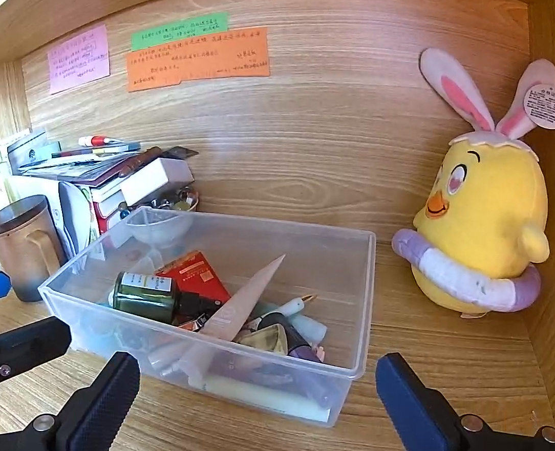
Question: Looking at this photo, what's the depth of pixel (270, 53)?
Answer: About 13.4 inches

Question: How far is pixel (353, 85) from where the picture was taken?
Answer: About 13.2 inches

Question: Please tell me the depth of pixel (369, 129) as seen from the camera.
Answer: About 14.0 inches

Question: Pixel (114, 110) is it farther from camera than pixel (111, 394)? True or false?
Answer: True

